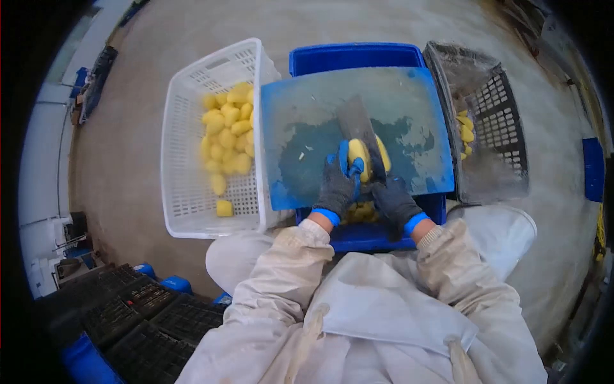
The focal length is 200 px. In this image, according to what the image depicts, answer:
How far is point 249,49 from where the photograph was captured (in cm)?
46.9

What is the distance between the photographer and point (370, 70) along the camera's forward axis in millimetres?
412

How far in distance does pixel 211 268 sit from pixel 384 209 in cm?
38.2

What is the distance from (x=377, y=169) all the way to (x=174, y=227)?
2.201ft

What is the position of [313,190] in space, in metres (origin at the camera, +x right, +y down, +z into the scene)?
(-0.015, -0.028, 0.465)

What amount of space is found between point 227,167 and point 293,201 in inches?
19.01

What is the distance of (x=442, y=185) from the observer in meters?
0.420

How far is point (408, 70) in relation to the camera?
40.3 centimetres

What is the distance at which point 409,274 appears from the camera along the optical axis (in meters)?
0.383

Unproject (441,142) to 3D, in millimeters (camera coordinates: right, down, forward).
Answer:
(304, -150, 411)

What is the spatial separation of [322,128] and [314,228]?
0.251 m

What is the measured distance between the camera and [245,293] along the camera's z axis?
265 mm

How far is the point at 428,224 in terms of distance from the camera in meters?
0.301

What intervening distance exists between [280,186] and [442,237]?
0.365 m

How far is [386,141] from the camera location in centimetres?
42.8

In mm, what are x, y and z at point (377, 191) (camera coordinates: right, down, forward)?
(107, -21, 354)

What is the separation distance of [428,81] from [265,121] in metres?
0.453

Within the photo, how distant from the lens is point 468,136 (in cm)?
64.0
